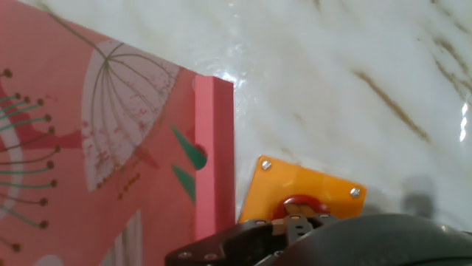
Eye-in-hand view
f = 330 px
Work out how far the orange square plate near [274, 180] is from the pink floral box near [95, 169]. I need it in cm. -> 12 cm
